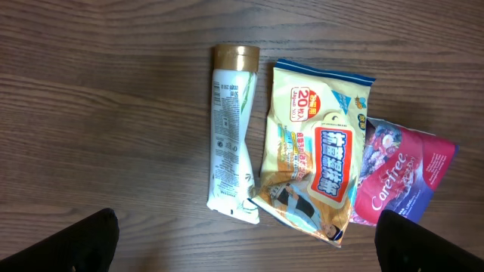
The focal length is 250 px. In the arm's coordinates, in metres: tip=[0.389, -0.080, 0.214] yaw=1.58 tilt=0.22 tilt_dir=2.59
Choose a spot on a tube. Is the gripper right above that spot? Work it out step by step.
Tube: pixel (231, 191)
Where the gripper would land: (222, 124)
Error right in the image: about 0.010 m
Error up in the image: about -0.083 m
Image right, in the arm's axes = (cos(yaw), sin(yaw)) = (cos(1.58), sin(1.58)) = (-0.009, 1.000)
Image up, in the arm's axes = (-sin(yaw), cos(yaw)) = (-1.000, -0.009)
Move = error right * image right + error up * image up = 0.010 * (-0.009, 1.000) + (-0.083) * (-1.000, -0.009) = (0.083, 0.011) m
Goal = tip + move = (0.389, -0.080) + (0.083, 0.011) = (0.472, -0.069) m
Length of the move = sqrt(0.083^2 + 0.011^2) = 0.084 m
Lined up (within 0.02 m)? 0.084 >= 0.02, so no
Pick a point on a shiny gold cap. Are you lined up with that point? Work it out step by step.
Shiny gold cap: pixel (236, 57)
Where the gripper would land: (222, 124)
Error right in the image: about 0.015 m
Error up in the image: about 0.070 m
Image right, in the arm's axes = (cos(yaw), sin(yaw)) = (cos(1.58), sin(1.58)) = (-0.009, 1.000)
Image up, in the arm's axes = (-sin(yaw), cos(yaw)) = (-1.000, -0.009)
Move = error right * image right + error up * image up = 0.015 * (-0.009, 1.000) + 0.070 * (-1.000, -0.009) = (-0.070, 0.014) m
Goal = tip + move = (0.389, -0.080) + (-0.070, 0.014) = (0.319, -0.066) m
Length of the move = sqrt((-0.070)^2 + 0.014^2) = 0.071 m
Lined up (within 0.02 m)? 0.071 >= 0.02, so no
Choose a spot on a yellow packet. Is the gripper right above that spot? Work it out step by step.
Yellow packet: pixel (316, 117)
Where the gripper would land: (222, 124)
Error right in the image: about 0.106 m
Error up in the image: about 0.007 m
Image right, in the arm's axes = (cos(yaw), sin(yaw)) = (cos(1.58), sin(1.58)) = (-0.009, 1.000)
Image up, in the arm's axes = (-sin(yaw), cos(yaw)) = (-1.000, -0.009)
Move = error right * image right + error up * image up = 0.106 * (-0.009, 1.000) + 0.007 * (-1.000, -0.009) = (-0.008, 0.106) m
Goal = tip + move = (0.389, -0.080) + (-0.008, 0.106) = (0.381, 0.026) m
Length of the move = sqrt((-0.008)^2 + 0.106^2) = 0.106 m
Lined up (within 0.02 m)? 0.106 >= 0.02, so no
